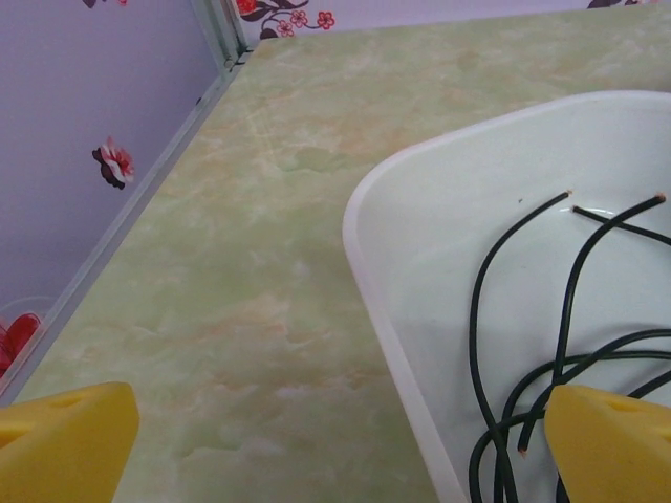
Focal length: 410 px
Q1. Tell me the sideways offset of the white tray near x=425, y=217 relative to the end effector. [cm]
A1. Estimate: 3.9 centimeters to the right.

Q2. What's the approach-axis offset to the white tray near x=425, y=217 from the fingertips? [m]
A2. The white tray near x=425, y=217: 0.110 meters.

